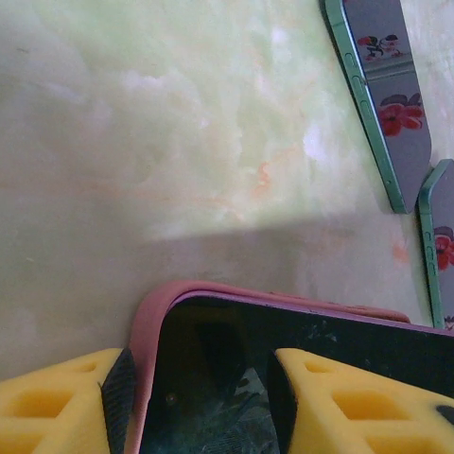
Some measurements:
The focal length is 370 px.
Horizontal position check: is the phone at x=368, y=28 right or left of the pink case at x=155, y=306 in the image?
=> right
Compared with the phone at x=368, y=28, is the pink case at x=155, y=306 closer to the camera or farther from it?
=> closer
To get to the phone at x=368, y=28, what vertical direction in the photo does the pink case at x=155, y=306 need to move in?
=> up
